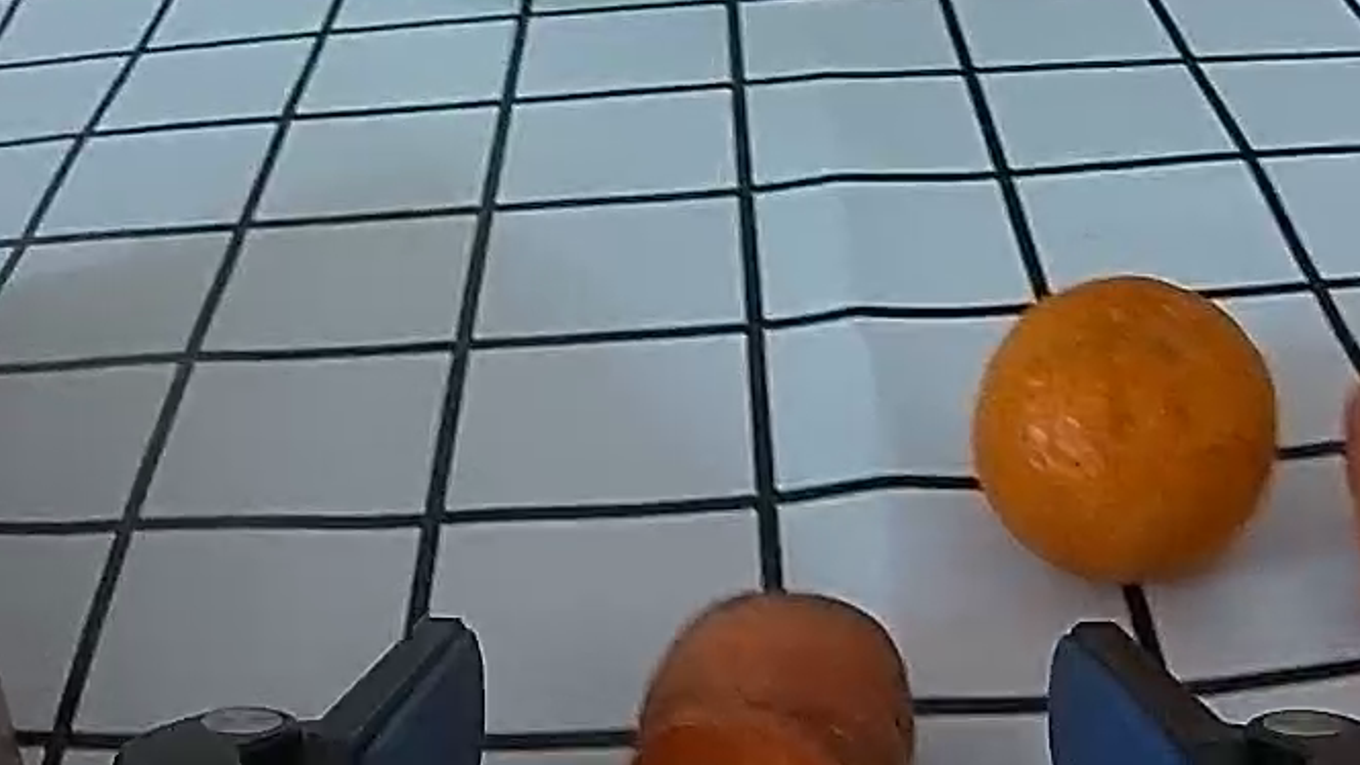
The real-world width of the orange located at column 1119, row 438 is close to 38mm.
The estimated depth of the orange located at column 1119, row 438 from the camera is 175mm.
